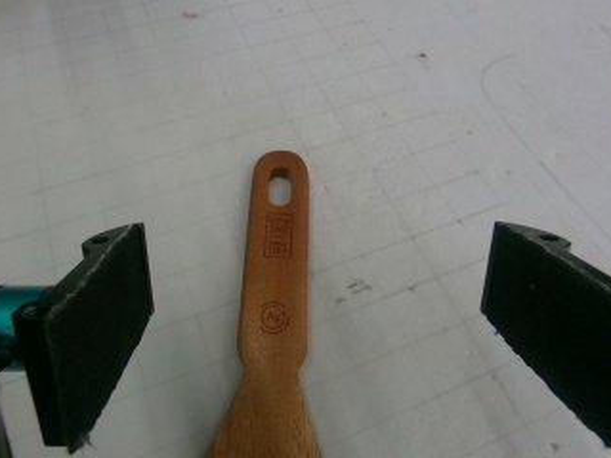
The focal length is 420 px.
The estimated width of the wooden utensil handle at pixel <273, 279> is two centimetres.
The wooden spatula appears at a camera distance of thirteen centimetres.
